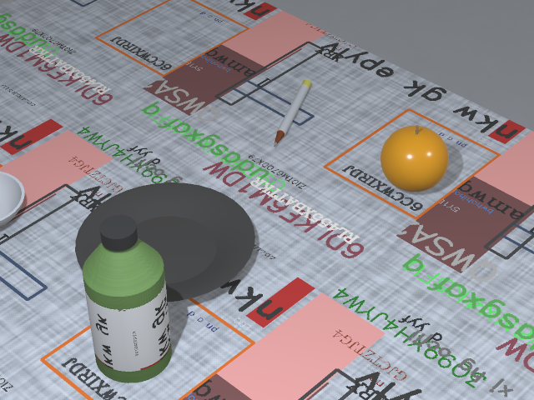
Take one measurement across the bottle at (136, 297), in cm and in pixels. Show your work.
Real size ≈ 6.6 cm
Edges: (86, 304), (166, 293)
Size in the image = √((166 − 86)² + (304 − 293)²) = 81 px
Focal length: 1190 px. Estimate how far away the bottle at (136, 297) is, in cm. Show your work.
Depth = focal length × real size / size in the image = 1190 × 6.6 / 81 = 97.0 cm
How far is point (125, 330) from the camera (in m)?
0.990
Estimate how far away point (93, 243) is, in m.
1.153
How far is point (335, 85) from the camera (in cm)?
137.8
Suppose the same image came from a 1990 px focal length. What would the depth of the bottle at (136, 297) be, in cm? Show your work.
Depth = focal length × real size / size in the image = 1990 × 6.6 / 81 = 162.1 cm
